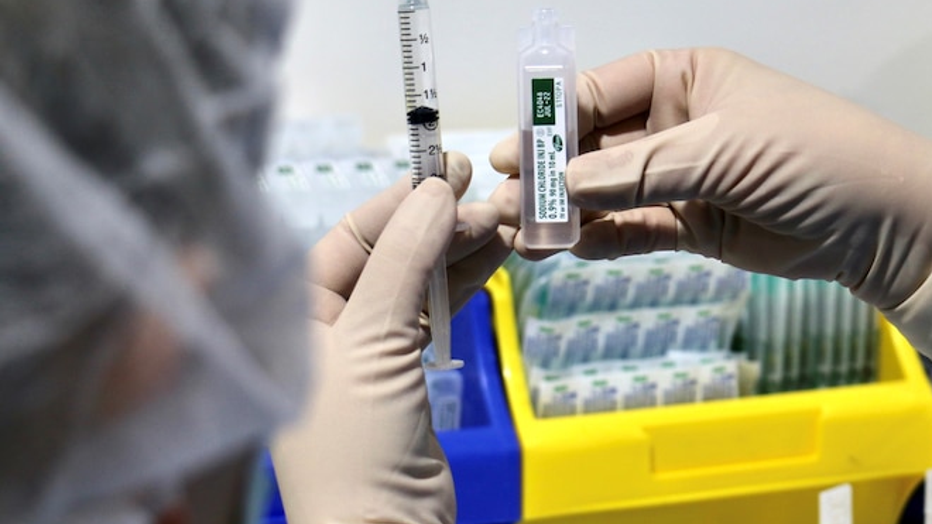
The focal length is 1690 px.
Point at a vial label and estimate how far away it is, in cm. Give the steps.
Position in the image: (550, 150)
Endpoints: (548, 78), (551, 222)
Apparent size = √((551 - 548)² + (222 - 78)²) = 144 px
Actual size ≈ 4.1 cm
Depth = focal length × actual size / apparent size = 1690 × 4.1 / 144 = 48.1 cm
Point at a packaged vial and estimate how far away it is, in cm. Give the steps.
Position in the image: (545, 132)
Endpoints: (545, 10), (548, 247)
Apparent size = √((548 - 545)² + (247 - 10)²) = 237 px
Actual size ≈ 6.8 cm
Depth = focal length × actual size / apparent size = 1690 × 6.8 / 237 = 48.5 cm
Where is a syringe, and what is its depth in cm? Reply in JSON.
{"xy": [418, 69], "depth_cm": 48.8}
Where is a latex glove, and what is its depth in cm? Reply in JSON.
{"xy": [835, 215], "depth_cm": 48.2}
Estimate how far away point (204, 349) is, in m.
0.299
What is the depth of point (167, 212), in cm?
29.7
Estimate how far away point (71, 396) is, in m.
0.292
